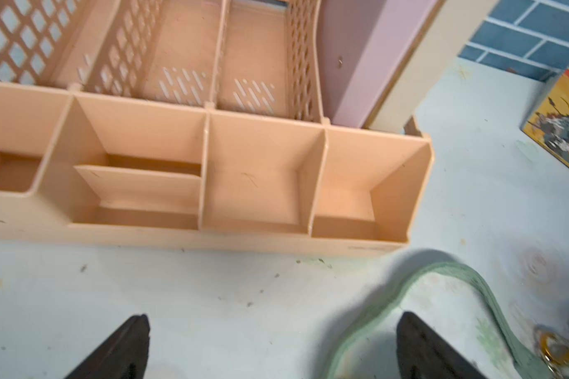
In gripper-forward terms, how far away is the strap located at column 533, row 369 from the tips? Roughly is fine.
0.08 m.
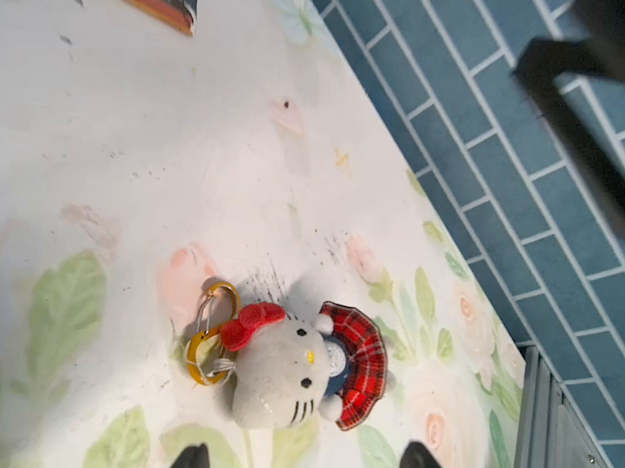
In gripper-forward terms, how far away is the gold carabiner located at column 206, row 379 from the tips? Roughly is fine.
0.08 m.
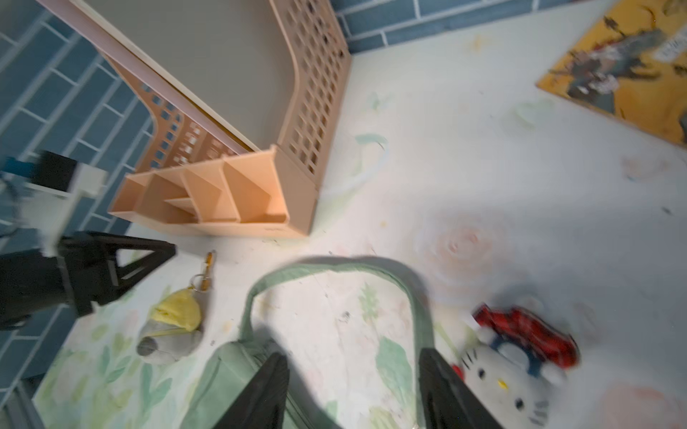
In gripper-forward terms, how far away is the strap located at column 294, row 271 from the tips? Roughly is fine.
0.18 m.
